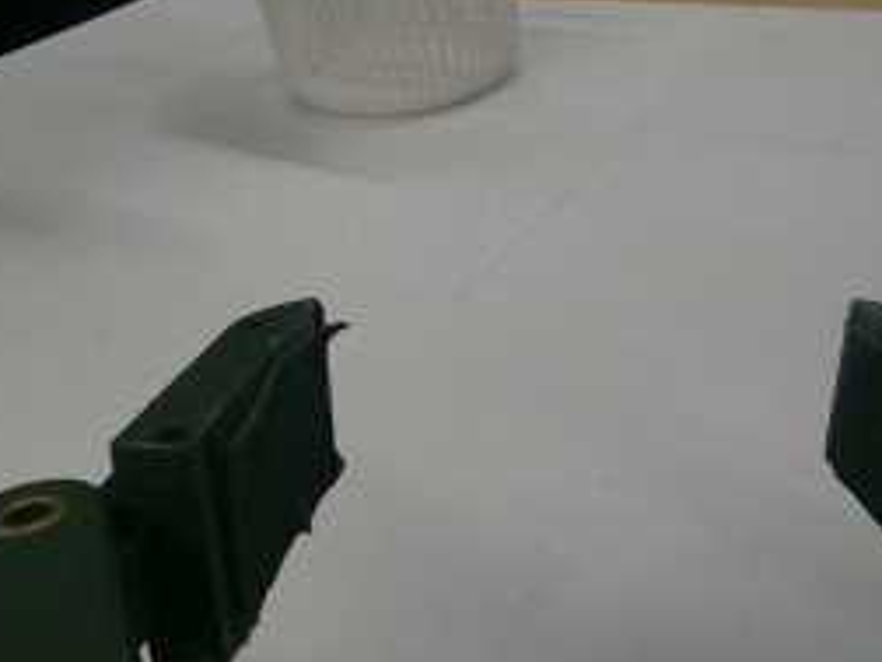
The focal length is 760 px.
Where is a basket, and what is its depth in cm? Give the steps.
Location: (383, 5)
Edge pixels: (264, 14), (516, 14)
Size in pixels = 516 - 264 = 252 px
True size ≈ 11.8 cm
Distance from the camera = focal length × true size / size in pixels = 760 × 11.8 / 252 = 35.6 cm
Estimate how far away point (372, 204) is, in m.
0.297
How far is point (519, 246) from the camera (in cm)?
25.9
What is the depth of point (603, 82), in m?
0.360
